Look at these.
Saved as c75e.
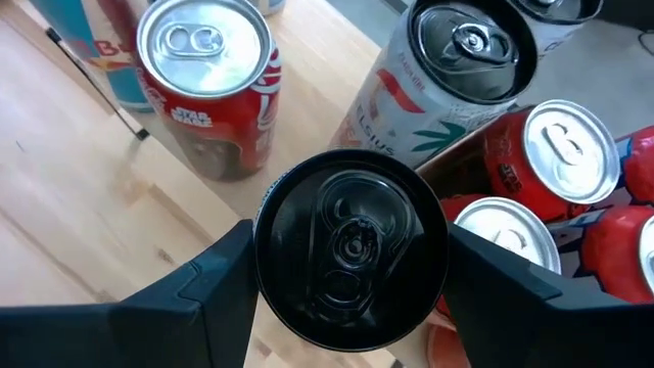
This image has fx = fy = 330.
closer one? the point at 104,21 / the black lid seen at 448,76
black lid seen at 448,76
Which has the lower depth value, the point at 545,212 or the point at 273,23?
point at 545,212
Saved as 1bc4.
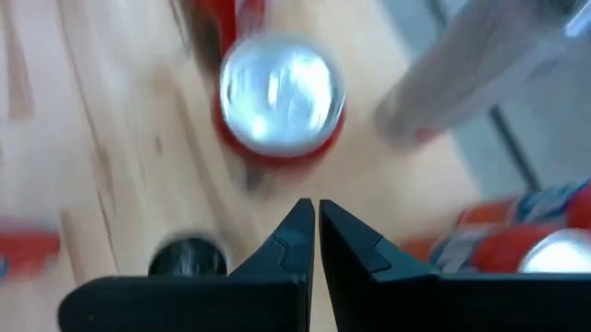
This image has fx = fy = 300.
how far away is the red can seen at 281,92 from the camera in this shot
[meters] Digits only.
0.129
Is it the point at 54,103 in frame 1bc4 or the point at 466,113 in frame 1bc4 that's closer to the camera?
point at 466,113 in frame 1bc4
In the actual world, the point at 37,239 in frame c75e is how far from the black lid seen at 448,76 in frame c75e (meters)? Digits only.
0.420
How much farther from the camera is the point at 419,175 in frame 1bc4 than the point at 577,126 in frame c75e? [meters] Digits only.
0.091
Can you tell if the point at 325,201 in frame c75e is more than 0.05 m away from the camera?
yes
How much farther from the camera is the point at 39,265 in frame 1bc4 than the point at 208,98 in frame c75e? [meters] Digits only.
0.173
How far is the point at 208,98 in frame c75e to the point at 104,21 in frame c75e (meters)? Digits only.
0.079
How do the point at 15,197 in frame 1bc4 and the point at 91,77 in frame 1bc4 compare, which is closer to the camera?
point at 15,197 in frame 1bc4
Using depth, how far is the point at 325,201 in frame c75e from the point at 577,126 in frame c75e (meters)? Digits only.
0.151
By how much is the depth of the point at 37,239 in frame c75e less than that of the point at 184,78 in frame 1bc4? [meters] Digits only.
0.074
